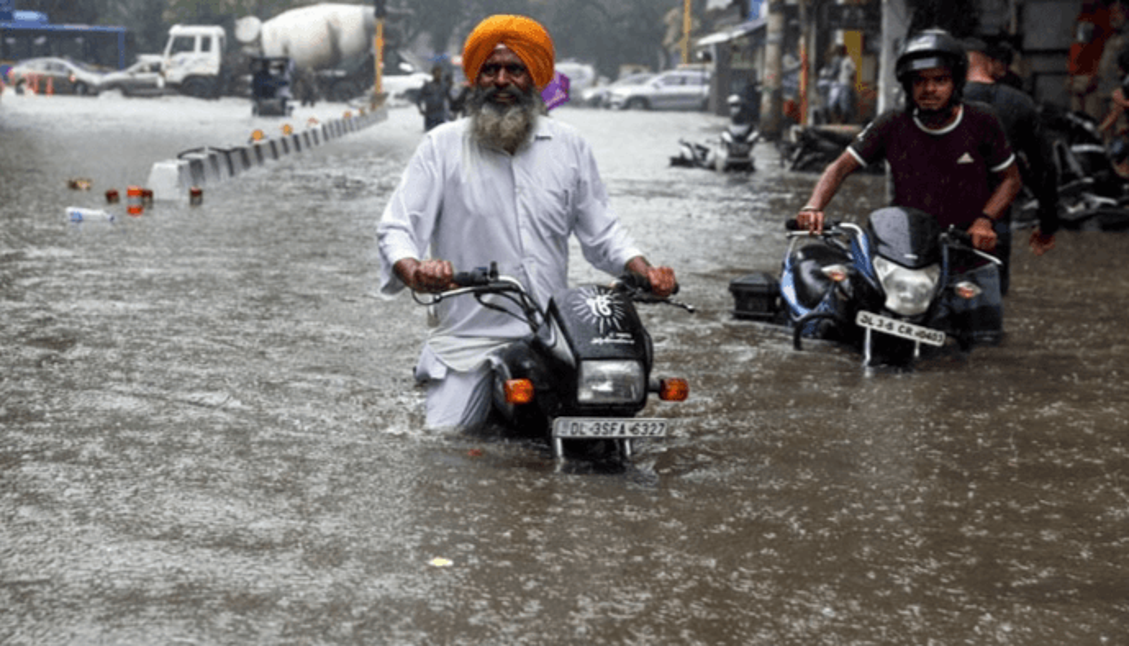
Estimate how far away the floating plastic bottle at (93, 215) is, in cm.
1571.1
